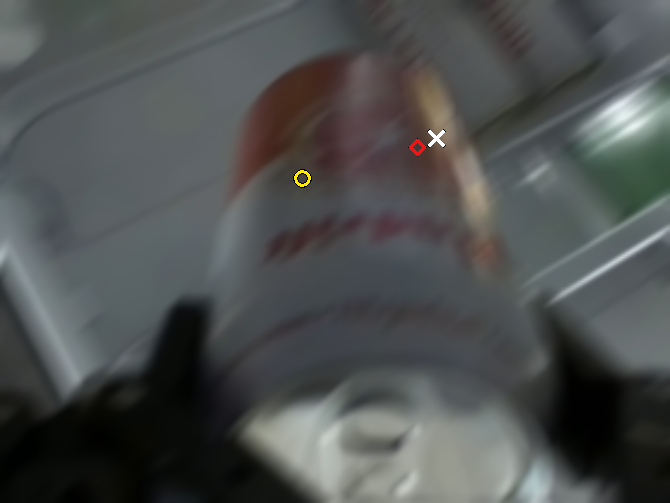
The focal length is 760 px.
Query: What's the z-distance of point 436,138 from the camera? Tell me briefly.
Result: I'd estimate 6.9 inches.
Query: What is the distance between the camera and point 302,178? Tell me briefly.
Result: Close to 6.2 inches.
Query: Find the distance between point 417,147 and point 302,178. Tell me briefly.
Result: Around 1.1 inches.
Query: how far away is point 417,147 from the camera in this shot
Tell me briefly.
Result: It's roughly 6.6 inches from the lens.
